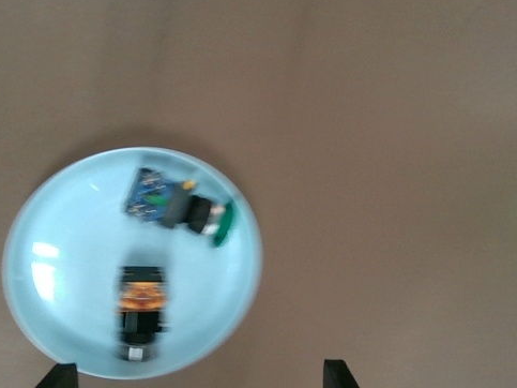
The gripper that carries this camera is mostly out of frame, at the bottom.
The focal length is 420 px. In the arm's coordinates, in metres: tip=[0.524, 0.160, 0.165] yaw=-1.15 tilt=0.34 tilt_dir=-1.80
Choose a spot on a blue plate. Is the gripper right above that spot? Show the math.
Blue plate: pixel (72, 240)
Where the gripper would land: (156, 234)
Gap right in the image ≈ -0.061 m
Gap up in the image ≈ 0.002 m
Image right, in the arm's axes = (cos(yaw), sin(yaw)) = (cos(-1.15), sin(-1.15)) = (0.408, -0.913)
Image up, in the arm's axes = (-sin(yaw), cos(yaw)) = (0.913, 0.408)
Move = gap right * image right + gap up * image up = -0.061 * (0.408, -0.913) + 0.002 * (0.913, 0.408) = (-0.023, 0.057) m
Goal = tip + move = (0.524, 0.160) + (-0.023, 0.057) = (0.501, 0.217) m
Length of the move = sqrt((-0.023)^2 + 0.057^2) = 0.061 m
Lined up (within 0.02 m)? 0.061 >= 0.02, so no
